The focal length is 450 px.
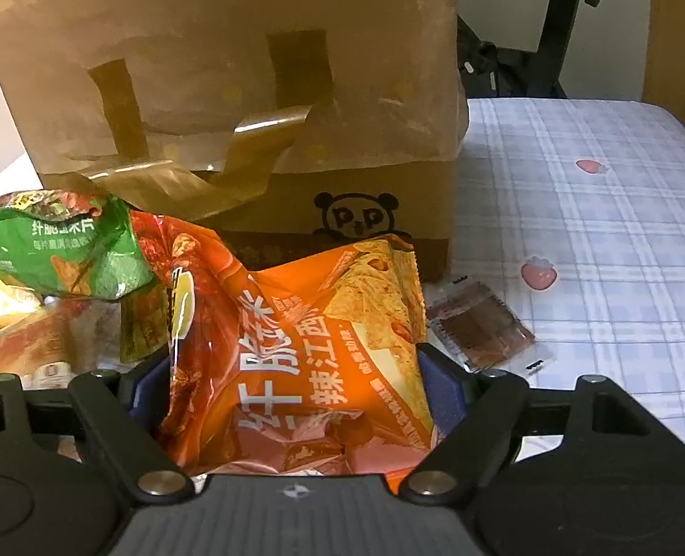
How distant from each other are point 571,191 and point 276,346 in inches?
12.49

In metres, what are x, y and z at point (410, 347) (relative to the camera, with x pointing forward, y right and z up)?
(0.138, 0.021, -0.021)

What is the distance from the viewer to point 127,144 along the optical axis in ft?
0.827

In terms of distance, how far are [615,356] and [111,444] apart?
0.832 ft

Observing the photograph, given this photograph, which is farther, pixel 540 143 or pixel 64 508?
pixel 540 143

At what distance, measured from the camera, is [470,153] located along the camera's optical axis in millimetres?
409

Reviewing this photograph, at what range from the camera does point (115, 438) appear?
0.066 metres

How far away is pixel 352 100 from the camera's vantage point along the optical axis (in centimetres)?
21.3

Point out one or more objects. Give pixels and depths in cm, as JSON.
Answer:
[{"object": "small dark packet", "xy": [481, 326], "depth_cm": 25.9}, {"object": "orange chip bag", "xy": [300, 354], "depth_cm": 12.6}, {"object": "checked tablecloth", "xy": [638, 260], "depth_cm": 27.9}]

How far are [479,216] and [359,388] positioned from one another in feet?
0.806

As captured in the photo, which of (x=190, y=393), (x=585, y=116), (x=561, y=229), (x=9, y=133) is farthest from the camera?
(x=9, y=133)

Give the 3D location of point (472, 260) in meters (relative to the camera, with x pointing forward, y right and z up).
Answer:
(0.302, 0.087, 0.011)

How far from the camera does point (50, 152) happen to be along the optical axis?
0.271 meters

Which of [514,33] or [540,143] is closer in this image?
[540,143]

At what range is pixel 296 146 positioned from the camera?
233mm

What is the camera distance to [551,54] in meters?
0.878

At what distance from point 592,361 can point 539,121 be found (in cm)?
31.2

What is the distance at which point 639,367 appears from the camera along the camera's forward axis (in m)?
0.219
